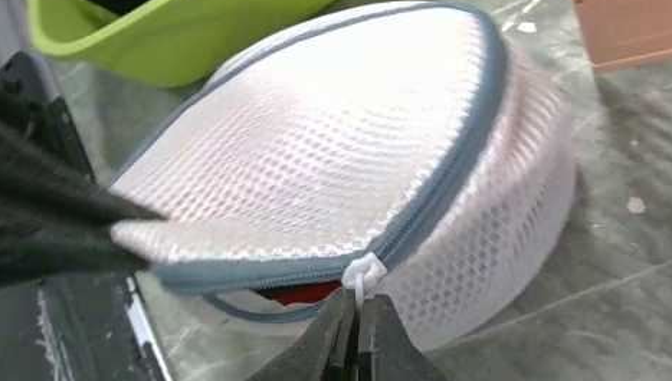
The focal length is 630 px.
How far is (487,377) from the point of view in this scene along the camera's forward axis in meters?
0.25

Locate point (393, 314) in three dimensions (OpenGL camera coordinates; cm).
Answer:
(1.2, -2.5, -12.2)

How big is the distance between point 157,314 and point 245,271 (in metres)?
0.21

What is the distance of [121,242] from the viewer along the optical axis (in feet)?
0.62

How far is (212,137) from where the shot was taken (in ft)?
0.76

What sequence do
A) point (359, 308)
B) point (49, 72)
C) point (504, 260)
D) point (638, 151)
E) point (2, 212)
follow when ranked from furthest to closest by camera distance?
point (49, 72) → point (638, 151) → point (504, 260) → point (2, 212) → point (359, 308)

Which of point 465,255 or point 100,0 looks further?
point 100,0

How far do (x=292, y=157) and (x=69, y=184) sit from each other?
65mm

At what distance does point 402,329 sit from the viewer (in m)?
0.11

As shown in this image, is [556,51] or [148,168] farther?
[556,51]

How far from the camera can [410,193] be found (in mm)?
164

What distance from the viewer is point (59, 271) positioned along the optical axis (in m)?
0.20

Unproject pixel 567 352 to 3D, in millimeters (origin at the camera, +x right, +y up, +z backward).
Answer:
(91, -64, -234)

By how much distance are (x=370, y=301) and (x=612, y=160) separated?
171 millimetres

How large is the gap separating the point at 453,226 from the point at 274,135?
7.7 centimetres

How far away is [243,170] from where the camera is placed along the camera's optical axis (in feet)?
0.69

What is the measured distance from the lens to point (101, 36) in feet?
1.16

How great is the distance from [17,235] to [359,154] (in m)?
0.09

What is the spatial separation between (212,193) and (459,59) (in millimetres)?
90

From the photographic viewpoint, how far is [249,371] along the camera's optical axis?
31.0 centimetres

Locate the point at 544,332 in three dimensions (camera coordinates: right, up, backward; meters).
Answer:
(0.084, -0.057, -0.242)

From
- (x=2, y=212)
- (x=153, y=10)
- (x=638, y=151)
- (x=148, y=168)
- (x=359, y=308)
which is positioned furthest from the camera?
(x=153, y=10)

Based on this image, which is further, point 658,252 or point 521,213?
point 658,252
